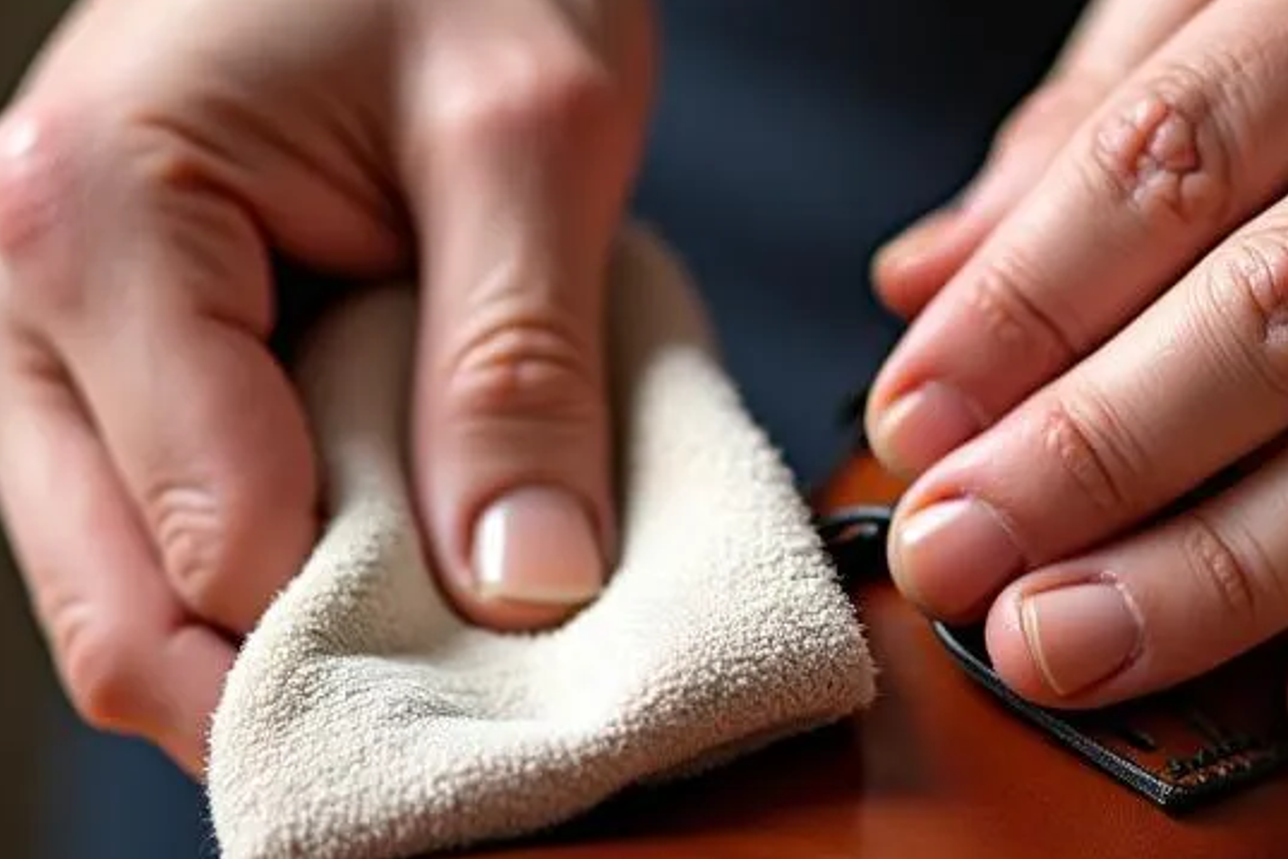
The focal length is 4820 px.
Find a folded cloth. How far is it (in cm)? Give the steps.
Location: (545, 704)
Opposite edges: (212, 812), (783, 459)
Size in the image = √((783 - 212)² + (812 - 459)²) = 671 px
True size ≈ 9.6 cm
Distance = focal length × true size / size in the image = 4820 × 9.6 / 671 = 69.0 cm
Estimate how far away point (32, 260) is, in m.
0.740
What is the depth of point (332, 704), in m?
0.673
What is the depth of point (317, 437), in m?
0.746
